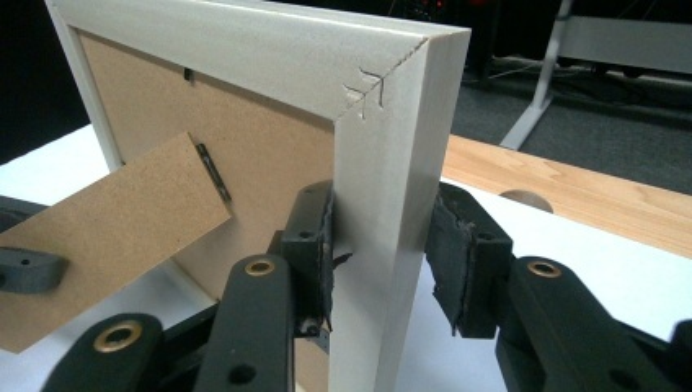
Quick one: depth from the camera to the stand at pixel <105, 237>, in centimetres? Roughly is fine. 18cm.
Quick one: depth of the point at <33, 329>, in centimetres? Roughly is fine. 18cm.
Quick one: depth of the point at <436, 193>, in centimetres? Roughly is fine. 10cm.
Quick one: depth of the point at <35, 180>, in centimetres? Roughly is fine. 41cm.
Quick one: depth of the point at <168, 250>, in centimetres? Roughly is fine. 18cm.
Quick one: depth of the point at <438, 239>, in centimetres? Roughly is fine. 9cm.
